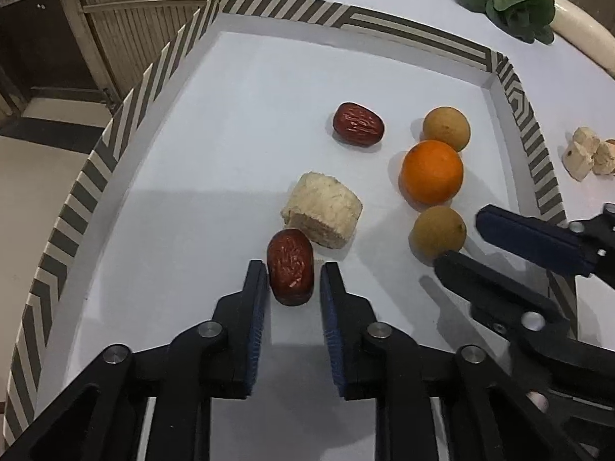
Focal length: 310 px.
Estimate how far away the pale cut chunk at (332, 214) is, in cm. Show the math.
True size ~ 2.8 cm
Edges: (291, 193), (355, 226)
Size in the image = sqrt((355 - 291)**2 + (226 - 193)**2) = 72 px
Distance from the camera = focal length * true size / size in the image = 310 * 2.8 / 72 = 12.1 cm
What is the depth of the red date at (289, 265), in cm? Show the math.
True size ~ 3.0 cm
Edges: (288, 229), (292, 305)
Size in the image = sqrt((292 - 288)**2 + (305 - 229)**2) = 76 px
Distance from the camera = focal length * true size / size in the image = 310 * 3.0 / 76 = 12.2 cm
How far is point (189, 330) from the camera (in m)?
0.077
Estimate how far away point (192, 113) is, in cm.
16.8
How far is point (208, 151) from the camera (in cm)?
15.6
